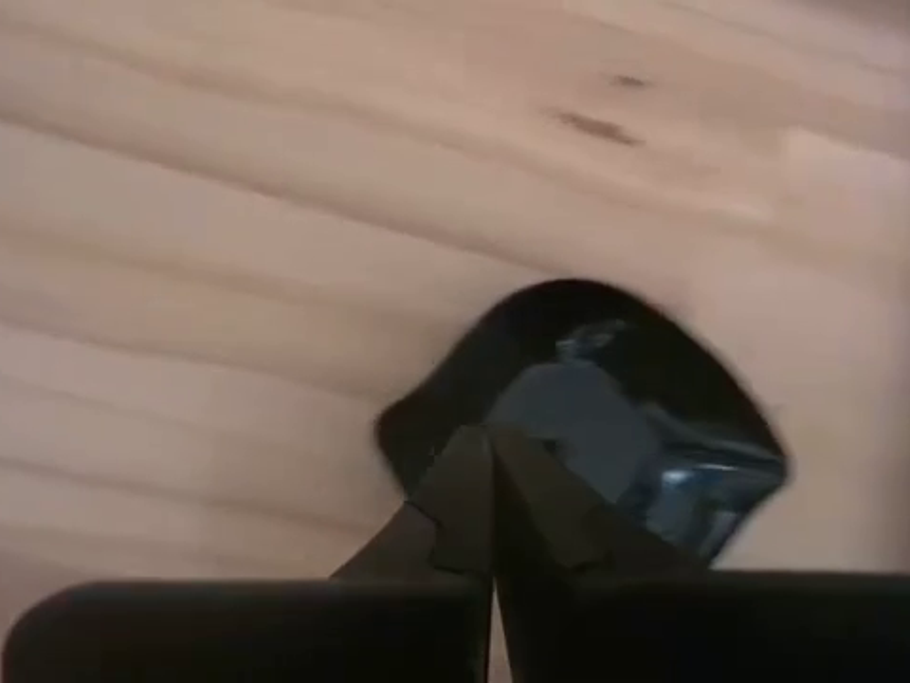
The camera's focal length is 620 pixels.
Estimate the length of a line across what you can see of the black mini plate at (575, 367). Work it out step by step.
True size ≈ 10.7 cm
Edge pixels: (433, 371), (782, 449)
Size in the image = √((782 - 433)² + (449 - 371)²) = 358 px
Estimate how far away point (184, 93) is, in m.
0.188
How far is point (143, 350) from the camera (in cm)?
17.8
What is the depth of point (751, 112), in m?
0.204
